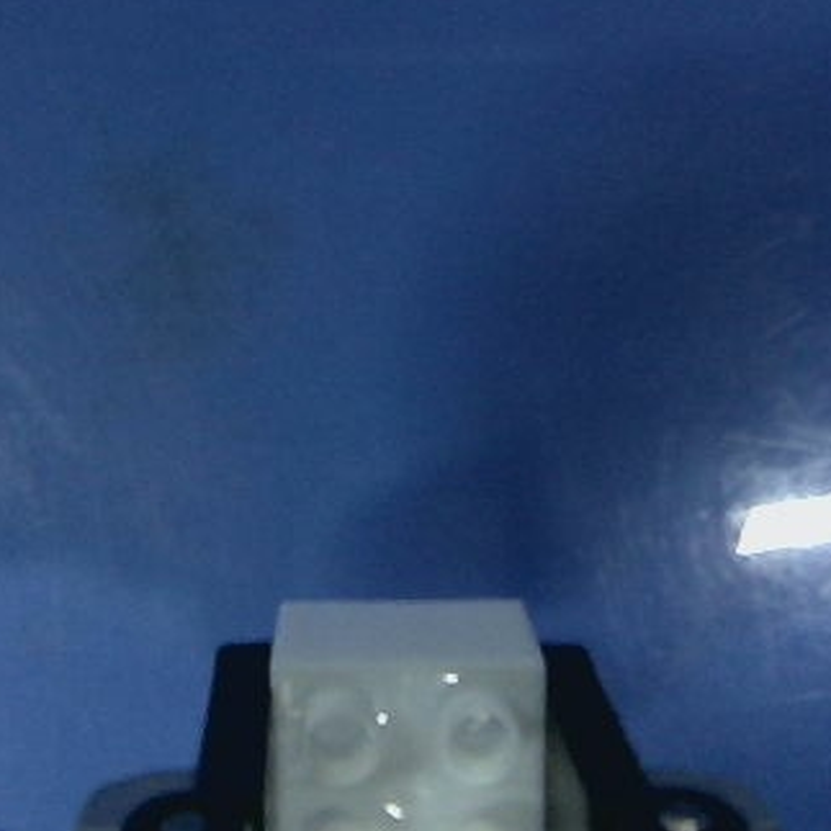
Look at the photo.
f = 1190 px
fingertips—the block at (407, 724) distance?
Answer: The gap is 15 mm.
